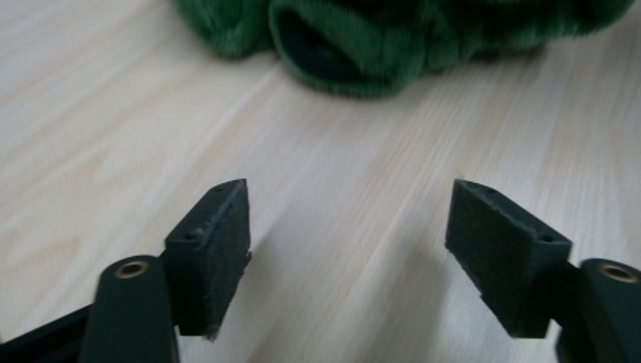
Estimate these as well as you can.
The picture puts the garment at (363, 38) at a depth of 5 in.
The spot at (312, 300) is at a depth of 4 in.
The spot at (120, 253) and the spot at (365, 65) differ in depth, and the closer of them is the spot at (120, 253).
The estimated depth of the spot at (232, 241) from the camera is 3 in.
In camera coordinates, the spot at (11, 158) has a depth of 5 in.
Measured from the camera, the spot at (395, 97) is 6 in away.
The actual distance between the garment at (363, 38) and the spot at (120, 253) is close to 5 in.
